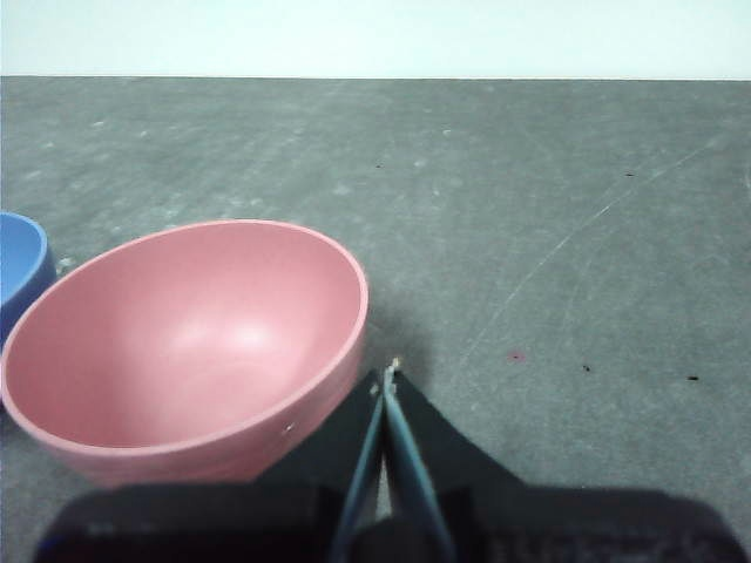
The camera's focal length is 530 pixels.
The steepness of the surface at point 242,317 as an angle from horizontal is 56°.
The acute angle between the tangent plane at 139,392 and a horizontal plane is 47°.
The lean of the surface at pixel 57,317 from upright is 16°.
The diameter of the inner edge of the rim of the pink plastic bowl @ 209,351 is 142 mm.
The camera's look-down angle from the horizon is 37°.
